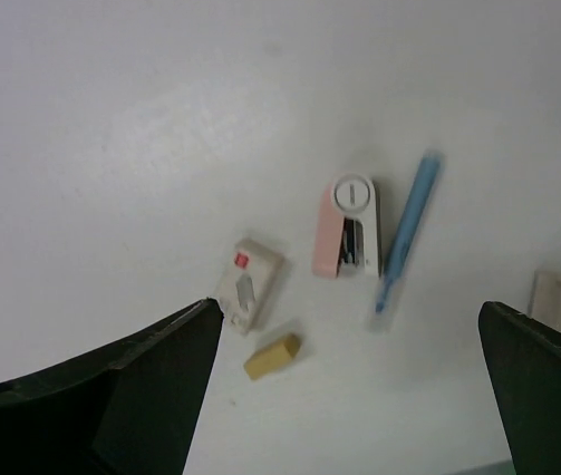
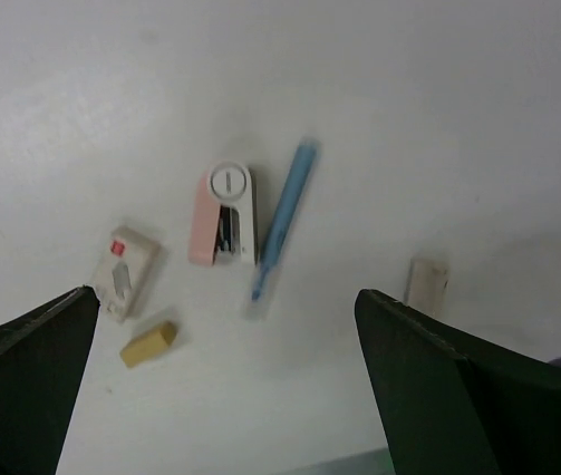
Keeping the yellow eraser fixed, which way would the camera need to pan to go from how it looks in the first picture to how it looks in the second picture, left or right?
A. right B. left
A
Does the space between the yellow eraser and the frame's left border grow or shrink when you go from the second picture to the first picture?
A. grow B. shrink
A
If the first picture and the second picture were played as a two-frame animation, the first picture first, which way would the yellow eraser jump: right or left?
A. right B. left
B
